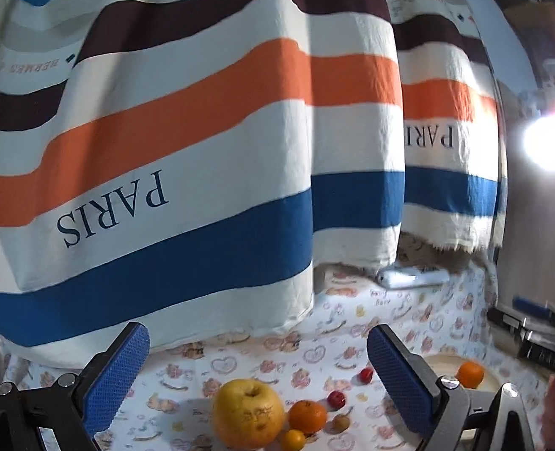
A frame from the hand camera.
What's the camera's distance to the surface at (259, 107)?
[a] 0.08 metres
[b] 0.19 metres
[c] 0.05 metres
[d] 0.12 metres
b
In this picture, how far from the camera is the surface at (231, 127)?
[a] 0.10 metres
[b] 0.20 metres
b
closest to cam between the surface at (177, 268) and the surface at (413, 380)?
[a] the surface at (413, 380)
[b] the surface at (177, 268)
a
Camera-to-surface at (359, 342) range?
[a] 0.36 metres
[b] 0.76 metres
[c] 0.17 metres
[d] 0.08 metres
a
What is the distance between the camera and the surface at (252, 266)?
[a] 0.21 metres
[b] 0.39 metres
a
